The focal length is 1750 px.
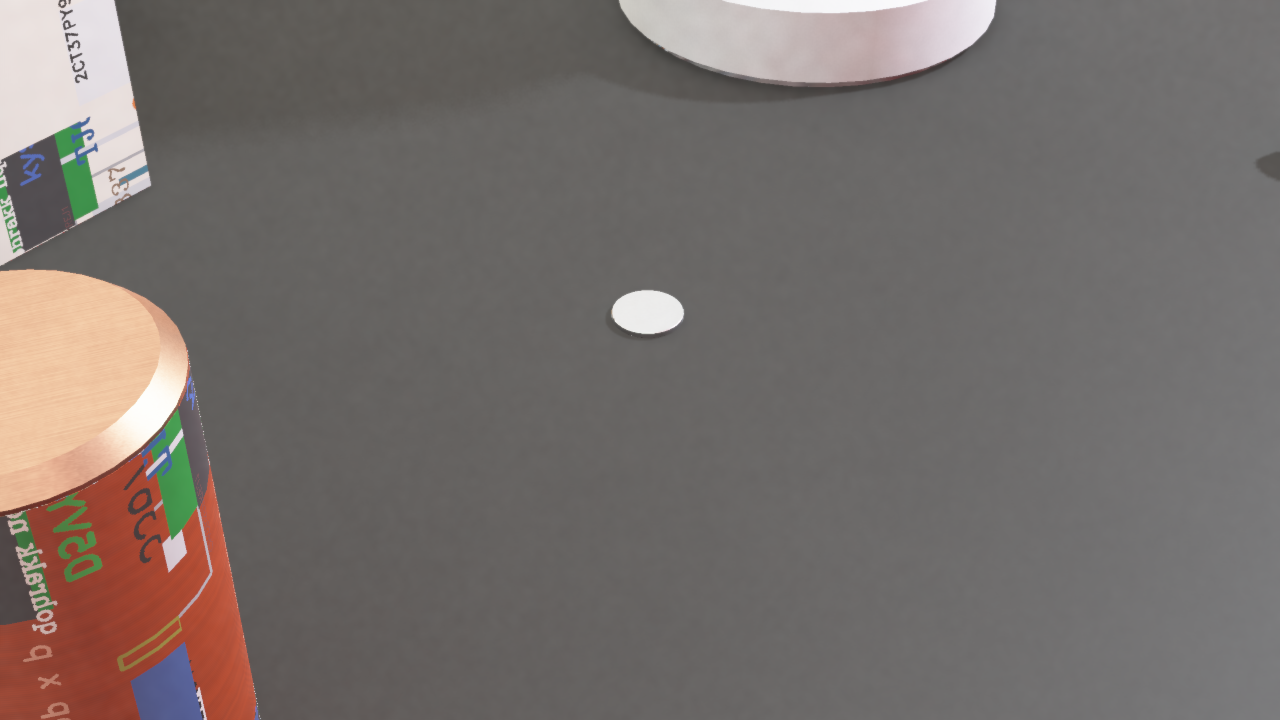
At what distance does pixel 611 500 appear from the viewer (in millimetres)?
451

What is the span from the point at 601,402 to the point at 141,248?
0.161 metres

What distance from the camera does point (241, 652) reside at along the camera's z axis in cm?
34.5

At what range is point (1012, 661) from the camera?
1.340 ft

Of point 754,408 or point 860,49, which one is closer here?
point 754,408

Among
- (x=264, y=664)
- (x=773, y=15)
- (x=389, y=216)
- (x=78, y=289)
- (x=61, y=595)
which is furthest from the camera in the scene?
(x=773, y=15)

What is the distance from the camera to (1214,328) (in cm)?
51.0

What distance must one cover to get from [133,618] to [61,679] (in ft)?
0.051

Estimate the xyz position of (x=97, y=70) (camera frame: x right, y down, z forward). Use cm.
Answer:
(-16.5, -8.8, 53.1)

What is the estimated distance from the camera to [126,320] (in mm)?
308

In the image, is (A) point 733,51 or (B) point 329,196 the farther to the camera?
(A) point 733,51

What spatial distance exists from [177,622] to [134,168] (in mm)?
279

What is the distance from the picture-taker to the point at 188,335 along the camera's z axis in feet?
1.657

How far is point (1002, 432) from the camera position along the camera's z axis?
47.3 cm

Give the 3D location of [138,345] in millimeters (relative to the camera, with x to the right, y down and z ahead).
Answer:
(-87, -3, 303)

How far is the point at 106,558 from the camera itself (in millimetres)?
292

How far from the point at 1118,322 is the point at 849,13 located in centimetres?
15.4

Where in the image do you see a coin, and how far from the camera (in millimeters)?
[647,314], 511 millimeters
